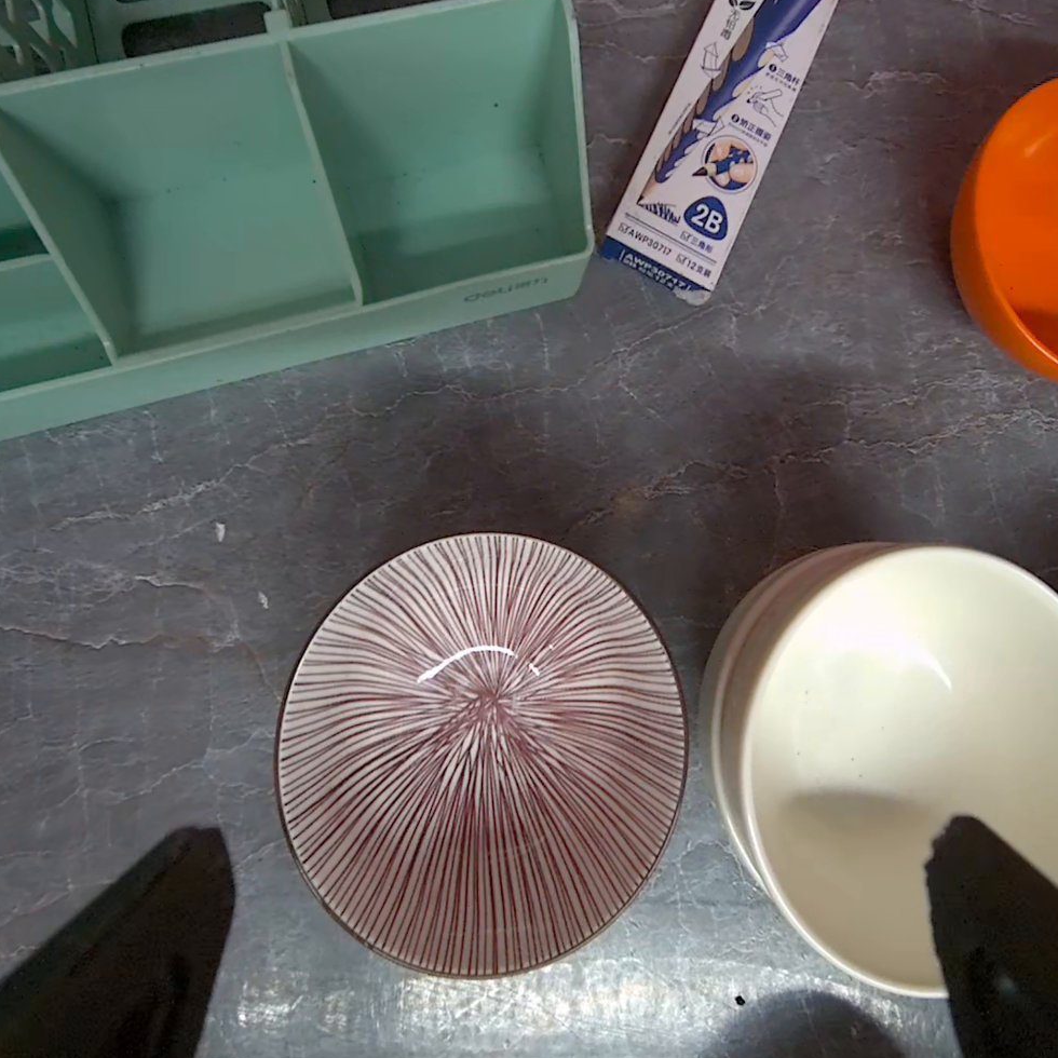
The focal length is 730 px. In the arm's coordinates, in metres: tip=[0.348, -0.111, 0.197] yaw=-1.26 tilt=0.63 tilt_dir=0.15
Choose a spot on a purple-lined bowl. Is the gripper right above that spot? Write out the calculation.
Purple-lined bowl: pixel (484, 756)
Going straight down, the gripper lands at: (523, 675)
Offset right in the image ≈ -0.012 m
Offset up in the image ≈ -0.024 m
Image right, in the arm's axes = (cos(yaw), sin(yaw)) = (cos(-1.26), sin(-1.26)) = (0.306, -0.952)
Image up, in the arm's axes = (-sin(yaw), cos(yaw)) = (0.952, 0.306)
Move = offset right × image right + offset up × image up = -0.012 × (0.306, -0.952) + (-0.024) × (0.952, 0.306) = (-0.027, 0.004) m
Target = tip + move = (0.348, -0.111) + (-0.027, 0.004) = (0.321, -0.107) m
Distance to move = √((-0.027)² + 0.004²) = 0.027 m
Lined up (within 0.02 m)? 0.027 ≥ 0.02, so no
